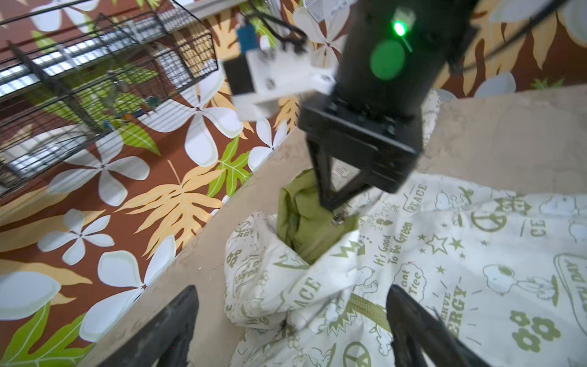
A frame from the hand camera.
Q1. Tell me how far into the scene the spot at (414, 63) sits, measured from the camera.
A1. around 0.096 m

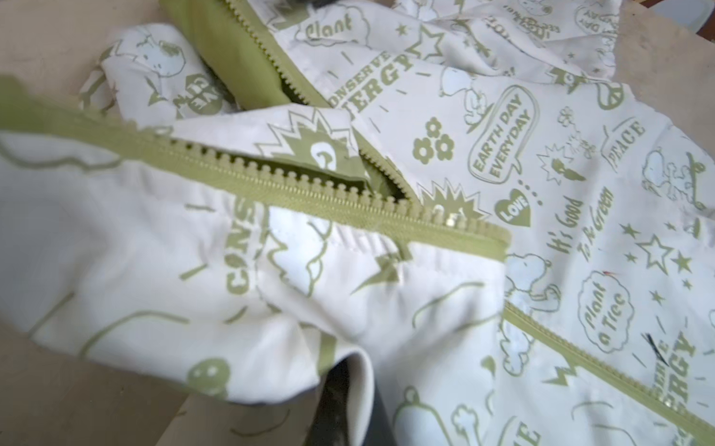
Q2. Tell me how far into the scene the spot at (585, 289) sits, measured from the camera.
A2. around 0.209 m

